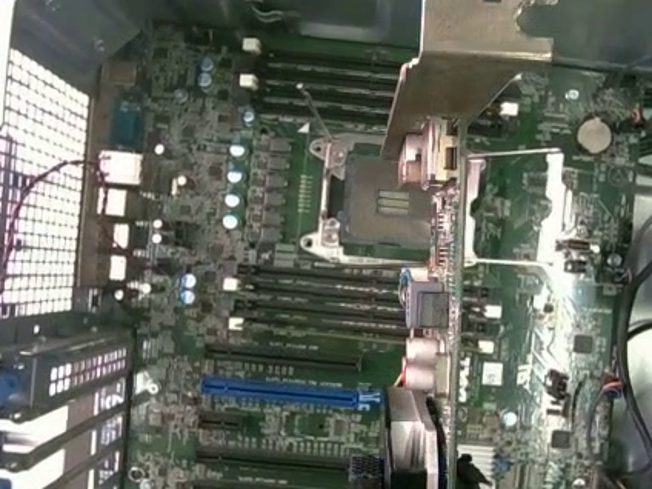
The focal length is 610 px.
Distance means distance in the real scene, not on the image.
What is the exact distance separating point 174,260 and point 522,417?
222mm

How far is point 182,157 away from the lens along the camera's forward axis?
0.36 meters

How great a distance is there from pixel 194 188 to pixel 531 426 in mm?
241

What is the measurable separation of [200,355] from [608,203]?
0.26 metres

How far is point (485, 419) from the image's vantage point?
1.122 feet

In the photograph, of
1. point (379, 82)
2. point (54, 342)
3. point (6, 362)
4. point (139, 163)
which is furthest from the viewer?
point (379, 82)

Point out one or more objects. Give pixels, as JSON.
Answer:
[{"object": "gpu", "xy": [419, 362]}]

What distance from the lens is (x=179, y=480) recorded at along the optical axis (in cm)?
35.4

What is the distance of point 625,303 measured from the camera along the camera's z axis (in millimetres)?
334

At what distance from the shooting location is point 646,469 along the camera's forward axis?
32.8cm

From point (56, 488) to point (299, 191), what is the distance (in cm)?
19.4

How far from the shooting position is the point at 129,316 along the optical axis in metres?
0.36

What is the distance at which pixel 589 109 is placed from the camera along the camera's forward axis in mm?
347

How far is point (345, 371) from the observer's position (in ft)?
1.14

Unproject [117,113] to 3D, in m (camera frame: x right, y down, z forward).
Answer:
(-0.116, -0.073, 0.357)

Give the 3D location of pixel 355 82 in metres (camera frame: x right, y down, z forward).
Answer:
(0.018, -0.093, 0.357)

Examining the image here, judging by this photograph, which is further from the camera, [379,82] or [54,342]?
[379,82]

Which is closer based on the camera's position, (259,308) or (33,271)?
(33,271)
